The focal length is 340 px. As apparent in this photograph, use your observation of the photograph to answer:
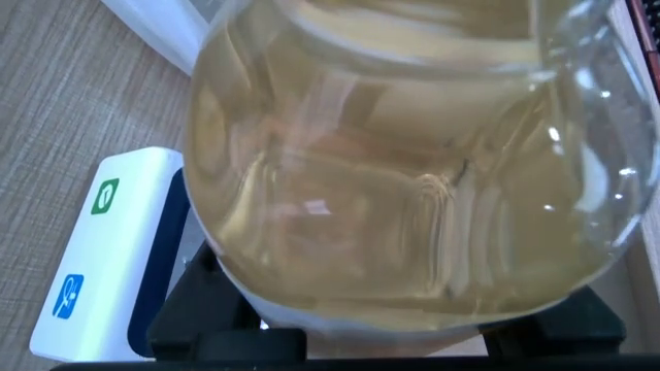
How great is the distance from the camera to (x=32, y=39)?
156 millimetres

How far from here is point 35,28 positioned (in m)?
0.157

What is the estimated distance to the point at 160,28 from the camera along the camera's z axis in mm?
200

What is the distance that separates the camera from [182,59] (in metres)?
0.214

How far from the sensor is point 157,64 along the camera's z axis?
0.205m

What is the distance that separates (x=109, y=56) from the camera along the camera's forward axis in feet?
0.597

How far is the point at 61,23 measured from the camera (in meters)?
0.166

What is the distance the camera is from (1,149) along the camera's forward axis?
144 mm

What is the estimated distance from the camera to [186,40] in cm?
20.5
